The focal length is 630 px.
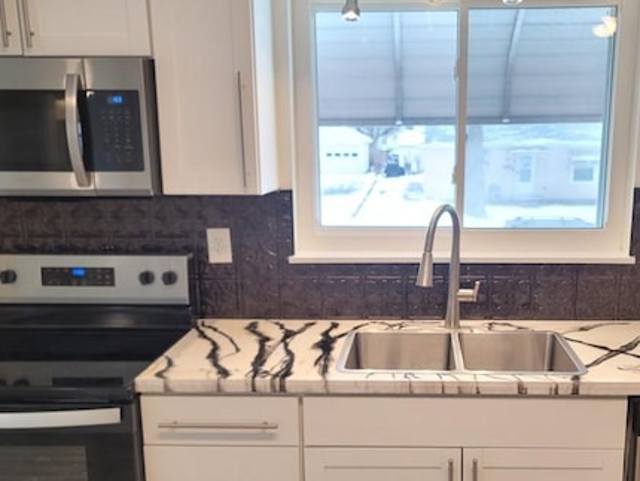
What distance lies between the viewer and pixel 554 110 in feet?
6.87

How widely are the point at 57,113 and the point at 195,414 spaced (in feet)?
3.05

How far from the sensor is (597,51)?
6.76ft

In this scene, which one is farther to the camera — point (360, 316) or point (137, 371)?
point (360, 316)

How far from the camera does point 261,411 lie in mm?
1669

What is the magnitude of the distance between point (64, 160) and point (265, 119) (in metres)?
0.59

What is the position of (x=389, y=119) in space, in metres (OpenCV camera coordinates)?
(0.24, -0.41, 2.17)

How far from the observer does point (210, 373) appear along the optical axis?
1698mm

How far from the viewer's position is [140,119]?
187 cm

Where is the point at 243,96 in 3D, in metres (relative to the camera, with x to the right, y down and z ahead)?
(-0.22, -0.41, 1.87)

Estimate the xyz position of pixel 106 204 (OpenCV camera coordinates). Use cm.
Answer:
(-72, -12, 224)

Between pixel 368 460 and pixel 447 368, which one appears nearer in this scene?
pixel 368 460

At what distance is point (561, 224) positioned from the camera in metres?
2.14

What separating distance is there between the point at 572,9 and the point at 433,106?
539 millimetres

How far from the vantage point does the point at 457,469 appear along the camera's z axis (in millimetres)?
1620

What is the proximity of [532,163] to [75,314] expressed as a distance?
1.64 metres

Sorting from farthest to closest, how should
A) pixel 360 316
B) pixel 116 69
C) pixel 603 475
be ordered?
pixel 360 316, pixel 116 69, pixel 603 475

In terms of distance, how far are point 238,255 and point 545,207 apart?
42.4 inches

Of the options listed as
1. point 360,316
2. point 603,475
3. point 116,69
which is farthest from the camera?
point 360,316

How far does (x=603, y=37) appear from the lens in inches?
80.3

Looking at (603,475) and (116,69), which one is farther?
(116,69)

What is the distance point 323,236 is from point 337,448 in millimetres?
824

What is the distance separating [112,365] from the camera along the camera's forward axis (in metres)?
1.83
